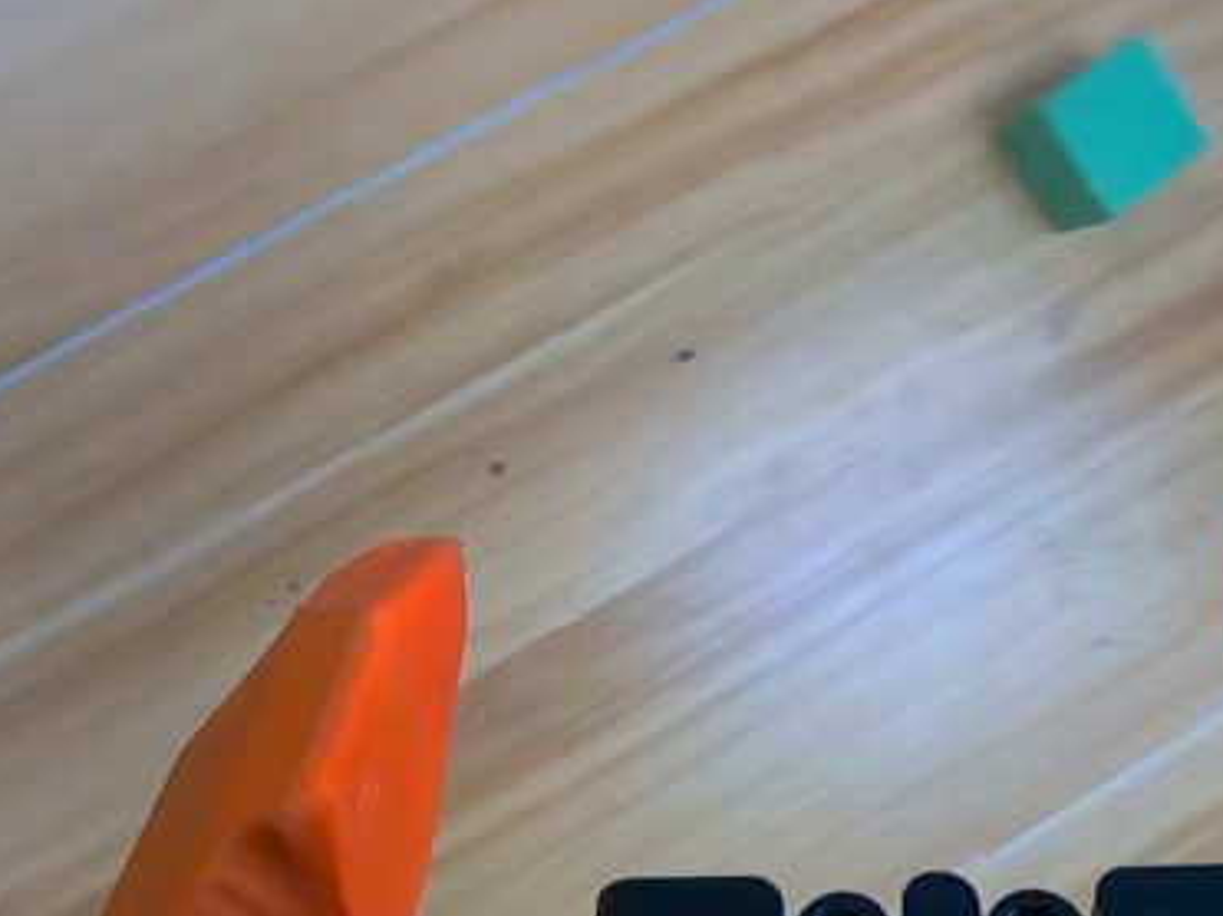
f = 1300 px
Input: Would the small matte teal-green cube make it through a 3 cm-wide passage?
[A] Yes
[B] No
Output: B
